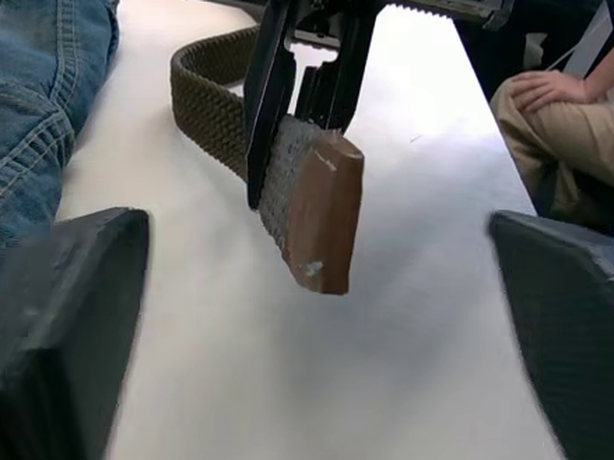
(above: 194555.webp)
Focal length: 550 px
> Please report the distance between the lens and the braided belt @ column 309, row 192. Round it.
13 cm
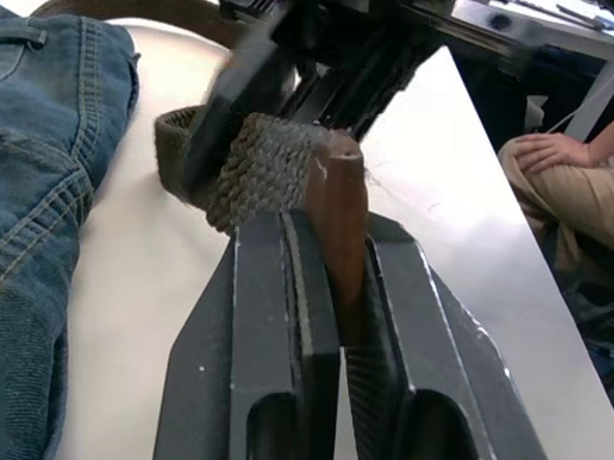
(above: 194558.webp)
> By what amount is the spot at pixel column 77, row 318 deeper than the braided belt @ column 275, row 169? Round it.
5 cm
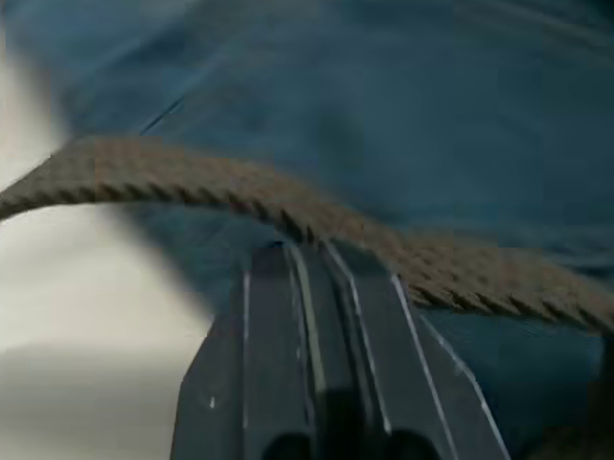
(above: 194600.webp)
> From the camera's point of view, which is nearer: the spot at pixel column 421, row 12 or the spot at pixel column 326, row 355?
The spot at pixel column 326, row 355
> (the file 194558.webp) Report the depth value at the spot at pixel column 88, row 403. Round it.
17 cm
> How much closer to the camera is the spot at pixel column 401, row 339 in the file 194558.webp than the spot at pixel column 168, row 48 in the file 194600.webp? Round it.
19 cm
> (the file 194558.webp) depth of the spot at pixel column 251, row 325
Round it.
6 cm
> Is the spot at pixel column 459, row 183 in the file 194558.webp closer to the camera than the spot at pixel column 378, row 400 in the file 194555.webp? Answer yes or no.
No
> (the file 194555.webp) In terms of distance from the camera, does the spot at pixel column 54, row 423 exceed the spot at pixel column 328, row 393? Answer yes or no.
No
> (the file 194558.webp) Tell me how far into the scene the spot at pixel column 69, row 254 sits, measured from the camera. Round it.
20 cm
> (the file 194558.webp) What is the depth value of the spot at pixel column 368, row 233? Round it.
8 cm
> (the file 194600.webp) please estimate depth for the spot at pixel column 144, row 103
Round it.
24 cm
